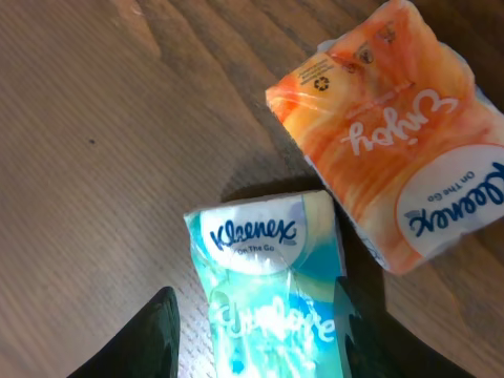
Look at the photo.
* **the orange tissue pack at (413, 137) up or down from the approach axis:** up
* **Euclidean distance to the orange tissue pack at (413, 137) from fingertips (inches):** 2.7
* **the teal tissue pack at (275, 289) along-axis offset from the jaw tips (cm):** 1.7
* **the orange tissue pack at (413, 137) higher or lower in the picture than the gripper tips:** higher
